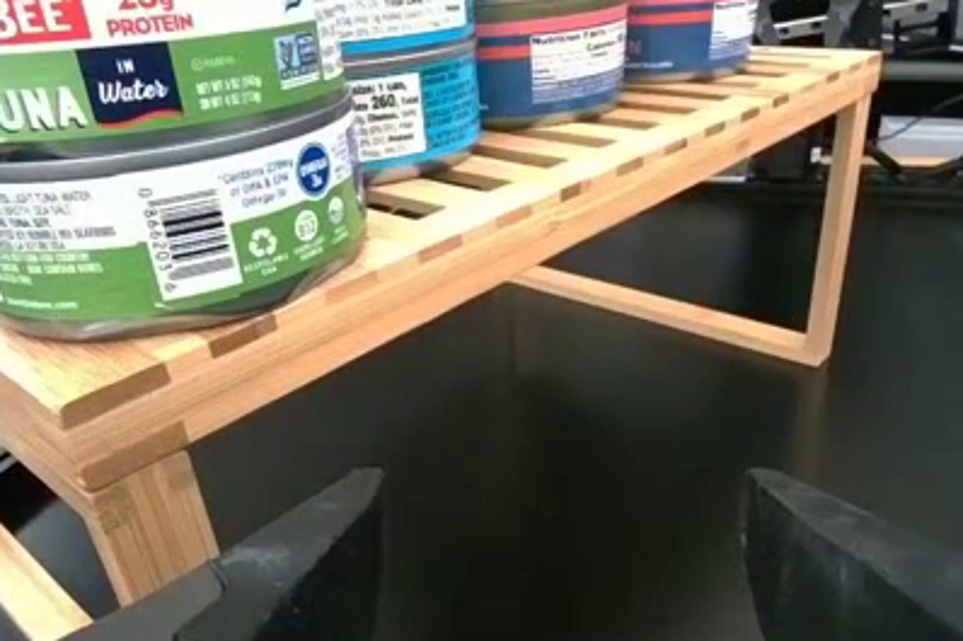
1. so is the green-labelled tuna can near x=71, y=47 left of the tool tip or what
yes
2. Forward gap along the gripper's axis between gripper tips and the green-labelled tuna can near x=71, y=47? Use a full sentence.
Looking down the gripper's axis, the fingertips are behind the green-labelled tuna can near x=71, y=47 by 0.031 meters.
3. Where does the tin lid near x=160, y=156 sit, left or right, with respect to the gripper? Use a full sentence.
In this image, the tin lid near x=160, y=156 sits on the gripper's left.
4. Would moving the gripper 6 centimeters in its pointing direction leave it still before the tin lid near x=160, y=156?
no
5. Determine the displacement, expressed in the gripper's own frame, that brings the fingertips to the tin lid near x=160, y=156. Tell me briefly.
Move 0.064 meters left, 0.046 meters up and 0.036 meters forward.
